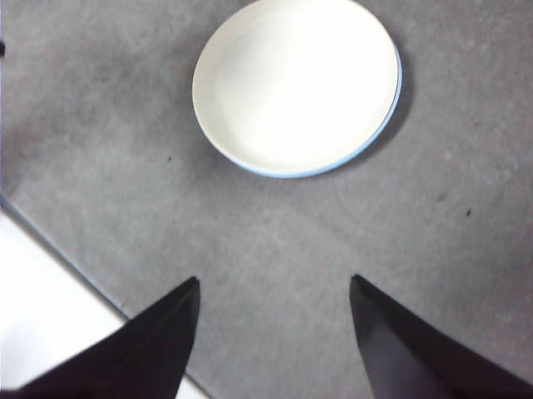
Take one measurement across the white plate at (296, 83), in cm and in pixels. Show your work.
Real size ≈ 20.4 cm
Edge pixels: (192, 89), (400, 89)
Size in pixels = 400 - 192 = 208 px
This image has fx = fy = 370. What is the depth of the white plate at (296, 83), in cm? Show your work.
Depth = focal length · real size / size in pixels = 370 · 20.4 / 208 = 36.3 cm
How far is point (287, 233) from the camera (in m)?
0.354
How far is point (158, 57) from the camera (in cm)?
46.8
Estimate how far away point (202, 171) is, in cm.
40.1
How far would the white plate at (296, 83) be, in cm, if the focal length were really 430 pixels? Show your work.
Depth = focal length · real size / size in pixels = 430 · 20.4 / 208 = 42.2 cm
